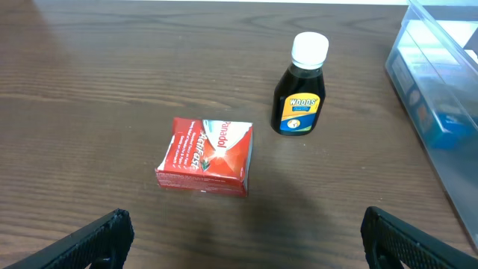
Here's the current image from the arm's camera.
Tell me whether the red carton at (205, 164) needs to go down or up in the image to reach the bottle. up
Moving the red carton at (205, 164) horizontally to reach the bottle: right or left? right
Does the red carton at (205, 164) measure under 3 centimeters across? no
